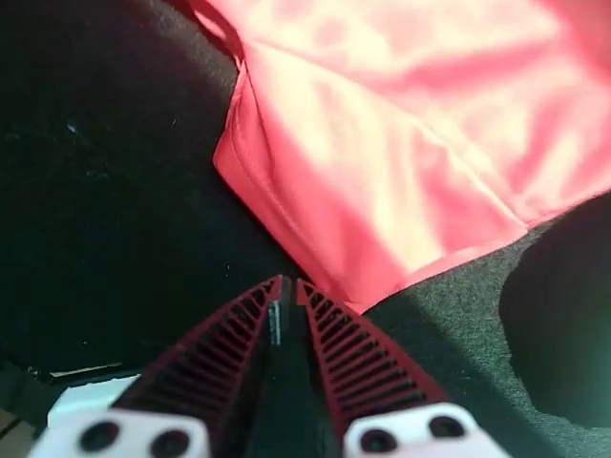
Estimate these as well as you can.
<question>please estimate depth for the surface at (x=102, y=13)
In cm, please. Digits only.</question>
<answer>17.8</answer>
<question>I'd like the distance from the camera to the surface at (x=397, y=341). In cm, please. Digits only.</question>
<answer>23.9</answer>
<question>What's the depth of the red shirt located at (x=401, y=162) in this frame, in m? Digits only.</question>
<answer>0.195</answer>
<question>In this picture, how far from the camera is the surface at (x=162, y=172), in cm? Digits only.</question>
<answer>20.3</answer>
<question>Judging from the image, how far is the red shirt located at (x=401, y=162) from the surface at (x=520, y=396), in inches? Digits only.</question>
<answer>6.3</answer>
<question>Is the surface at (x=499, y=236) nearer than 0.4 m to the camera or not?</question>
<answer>Yes.</answer>
